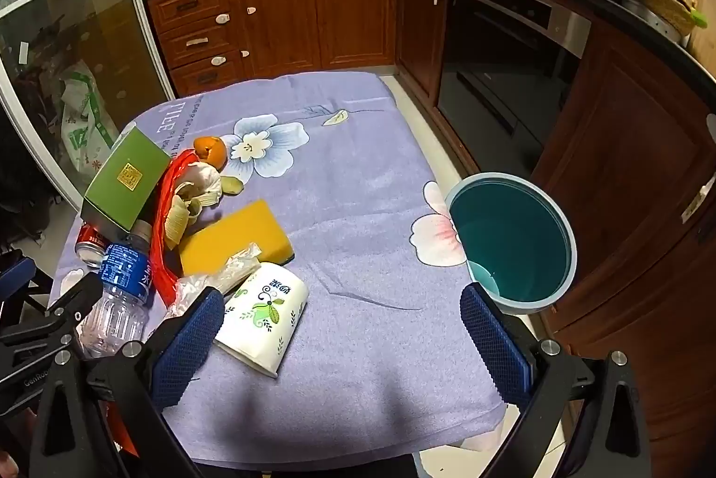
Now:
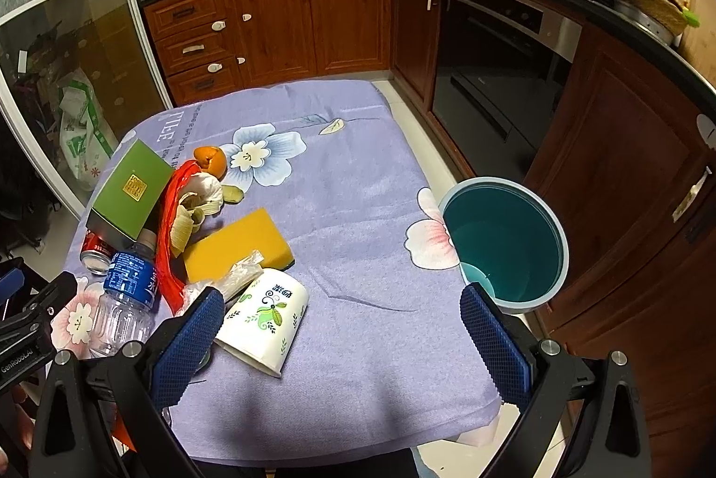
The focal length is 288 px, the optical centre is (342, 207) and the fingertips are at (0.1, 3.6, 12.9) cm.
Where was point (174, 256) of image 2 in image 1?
[169, 248]
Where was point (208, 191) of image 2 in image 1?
[207, 181]
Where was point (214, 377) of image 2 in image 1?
[208, 375]
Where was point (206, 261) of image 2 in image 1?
[202, 254]
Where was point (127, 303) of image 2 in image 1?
[120, 296]
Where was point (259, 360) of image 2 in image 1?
[254, 360]
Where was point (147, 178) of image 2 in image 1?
[143, 167]
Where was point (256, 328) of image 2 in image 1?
[251, 326]
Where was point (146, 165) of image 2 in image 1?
[142, 153]
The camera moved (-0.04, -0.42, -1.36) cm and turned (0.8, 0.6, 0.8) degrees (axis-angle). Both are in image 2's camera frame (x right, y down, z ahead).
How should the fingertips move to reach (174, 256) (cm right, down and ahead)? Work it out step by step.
Match in image 1: (169, 248)
Lens distortion: too large to triangulate
Estimated depth ≈ 25.4 cm
Right of the camera ≈ -17.0 cm
Down from the camera ≈ 5.0 cm
Offset = (right, down, depth) − fingertips = (-17.0, 5.0, 25.4) − (0.1, 3.6, 12.9) = (-17.1, 1.4, 12.5) cm
Between the fingers? no
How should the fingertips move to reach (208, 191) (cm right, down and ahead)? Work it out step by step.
Match in image 1: (207, 181)
Lens distortion: small
Corrected for the turn = (207, 181) rotated by (-0.8, -0.6, -0.8) degrees = (203, 187)
Parallax in x = 203 − 208 = -5 px, too small to triangulate
Estimated depth ≈ 33.0 cm
Right of the camera ≈ -16.6 cm
Down from the camera ≈ -2.0 cm
Offset = (right, down, depth) − fingertips = (-16.6, -2.0, 33.0) − (0.1, 3.6, 12.9) = (-16.7, -5.6, 20.1) cm
Between the fingers? no
